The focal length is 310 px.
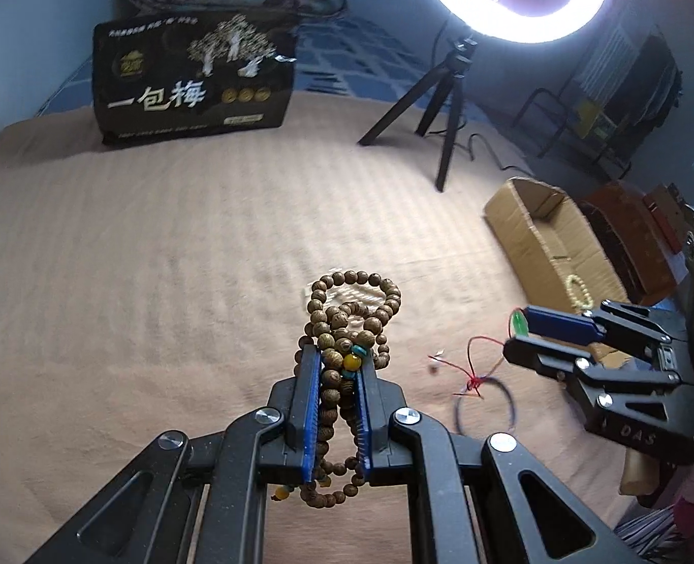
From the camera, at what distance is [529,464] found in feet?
0.187

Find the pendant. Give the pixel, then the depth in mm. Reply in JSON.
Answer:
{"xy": [517, 321], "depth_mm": 171}

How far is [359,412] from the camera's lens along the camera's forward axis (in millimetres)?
86

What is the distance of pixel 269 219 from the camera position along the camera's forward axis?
0.911 feet

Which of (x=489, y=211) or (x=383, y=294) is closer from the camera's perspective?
(x=383, y=294)

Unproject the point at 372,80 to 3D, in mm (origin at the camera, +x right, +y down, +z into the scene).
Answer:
(60, -436, 577)

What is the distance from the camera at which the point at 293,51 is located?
0.287 meters

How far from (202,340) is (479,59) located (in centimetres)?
208.5

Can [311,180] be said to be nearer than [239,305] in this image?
No

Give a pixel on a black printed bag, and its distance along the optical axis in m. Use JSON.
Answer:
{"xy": [192, 82], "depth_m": 0.259}

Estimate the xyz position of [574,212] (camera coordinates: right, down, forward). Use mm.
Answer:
(354, -104, 382)

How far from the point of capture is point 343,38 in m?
0.744

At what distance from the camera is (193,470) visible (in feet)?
0.200

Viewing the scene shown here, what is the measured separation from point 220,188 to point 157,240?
8.5cm

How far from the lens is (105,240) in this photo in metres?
0.212

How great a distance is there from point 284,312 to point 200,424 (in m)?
0.105

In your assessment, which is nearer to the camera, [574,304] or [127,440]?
[127,440]

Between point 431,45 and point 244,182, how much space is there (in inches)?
67.90

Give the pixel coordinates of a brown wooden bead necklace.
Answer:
[357, 305]

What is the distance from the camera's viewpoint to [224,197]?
10.86 inches
